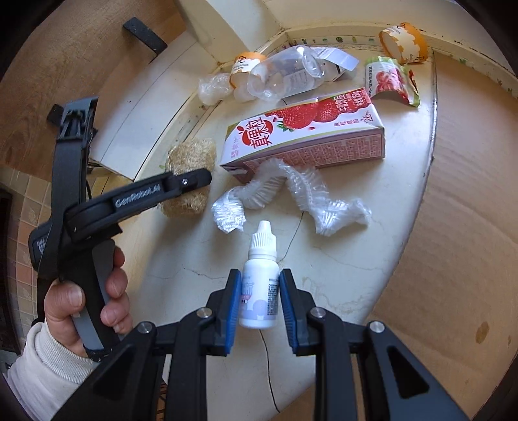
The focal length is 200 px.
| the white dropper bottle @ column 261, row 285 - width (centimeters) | 2.2 |
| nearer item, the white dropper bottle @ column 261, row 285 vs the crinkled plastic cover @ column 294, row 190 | white dropper bottle |
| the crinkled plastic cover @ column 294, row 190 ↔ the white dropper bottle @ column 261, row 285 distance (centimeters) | 7.2 |
